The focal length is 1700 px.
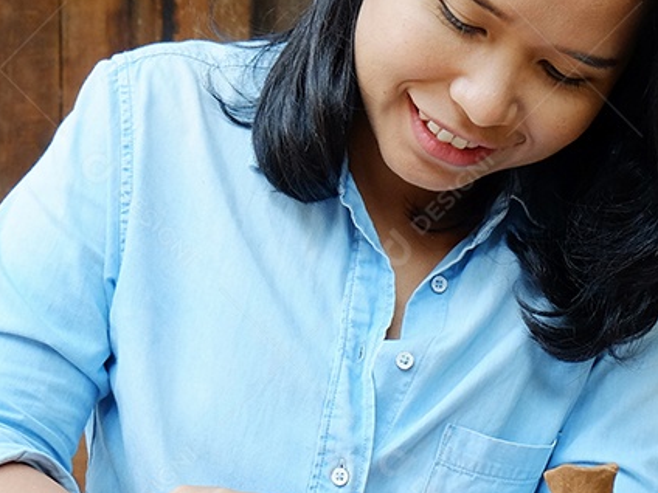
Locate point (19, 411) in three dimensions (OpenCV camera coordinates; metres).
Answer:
(-0.27, 0.15, 1.49)

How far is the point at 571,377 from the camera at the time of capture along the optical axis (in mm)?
1625

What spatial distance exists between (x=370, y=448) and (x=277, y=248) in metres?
0.21

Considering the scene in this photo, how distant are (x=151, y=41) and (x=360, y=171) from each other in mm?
1307

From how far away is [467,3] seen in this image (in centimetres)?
136

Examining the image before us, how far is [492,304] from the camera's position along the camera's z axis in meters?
1.61

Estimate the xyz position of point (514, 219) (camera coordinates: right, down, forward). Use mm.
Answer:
(179, -26, 1654)

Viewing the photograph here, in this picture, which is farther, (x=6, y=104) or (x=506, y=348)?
(x=6, y=104)

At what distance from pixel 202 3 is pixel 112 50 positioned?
17 cm

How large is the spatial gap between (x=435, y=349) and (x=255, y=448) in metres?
0.19

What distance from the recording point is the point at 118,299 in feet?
5.16

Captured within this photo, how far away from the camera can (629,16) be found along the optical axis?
4.68 ft

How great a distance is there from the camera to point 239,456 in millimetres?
1576

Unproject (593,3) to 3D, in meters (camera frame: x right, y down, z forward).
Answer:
(0.21, -0.19, 1.37)

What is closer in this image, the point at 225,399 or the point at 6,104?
the point at 225,399

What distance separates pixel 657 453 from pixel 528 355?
15 centimetres

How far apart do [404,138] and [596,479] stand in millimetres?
479

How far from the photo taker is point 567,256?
1605 millimetres

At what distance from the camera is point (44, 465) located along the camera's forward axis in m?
1.47

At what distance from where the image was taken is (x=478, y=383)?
159 centimetres
